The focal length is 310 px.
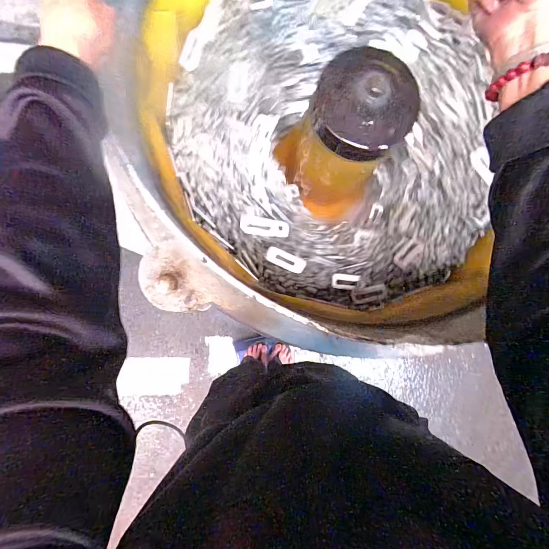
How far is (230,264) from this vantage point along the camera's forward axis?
464 millimetres

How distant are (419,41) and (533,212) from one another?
0.53m

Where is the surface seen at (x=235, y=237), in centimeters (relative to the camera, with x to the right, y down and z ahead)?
(-6.6, -6.4, 53.5)

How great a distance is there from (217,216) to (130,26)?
270 millimetres

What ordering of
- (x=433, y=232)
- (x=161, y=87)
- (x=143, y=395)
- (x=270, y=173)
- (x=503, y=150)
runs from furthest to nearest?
(x=143, y=395) → (x=270, y=173) → (x=433, y=232) → (x=161, y=87) → (x=503, y=150)

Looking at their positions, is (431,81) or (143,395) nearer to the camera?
(431,81)

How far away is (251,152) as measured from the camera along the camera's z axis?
594mm

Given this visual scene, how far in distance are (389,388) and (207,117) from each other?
59.39 inches

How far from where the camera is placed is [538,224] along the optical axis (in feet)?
0.86

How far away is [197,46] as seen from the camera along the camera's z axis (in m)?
0.53

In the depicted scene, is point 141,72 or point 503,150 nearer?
point 503,150

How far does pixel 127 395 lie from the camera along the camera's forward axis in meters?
1.46

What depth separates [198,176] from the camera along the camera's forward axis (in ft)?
1.75

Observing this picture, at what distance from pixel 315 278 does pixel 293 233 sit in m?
0.11

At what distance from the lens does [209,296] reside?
39.9cm

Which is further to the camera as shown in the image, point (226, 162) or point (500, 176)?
point (226, 162)

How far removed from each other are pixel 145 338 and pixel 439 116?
1428 millimetres

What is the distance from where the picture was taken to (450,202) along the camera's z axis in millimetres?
592

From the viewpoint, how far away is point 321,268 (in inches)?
22.18

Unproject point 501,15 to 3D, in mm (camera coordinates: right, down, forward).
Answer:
(219, -250, 301)

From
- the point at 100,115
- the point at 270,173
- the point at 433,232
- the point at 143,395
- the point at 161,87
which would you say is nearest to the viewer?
the point at 100,115

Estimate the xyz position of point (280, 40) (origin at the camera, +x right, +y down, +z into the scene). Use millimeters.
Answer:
(12, -451, 602)

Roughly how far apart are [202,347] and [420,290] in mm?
1174
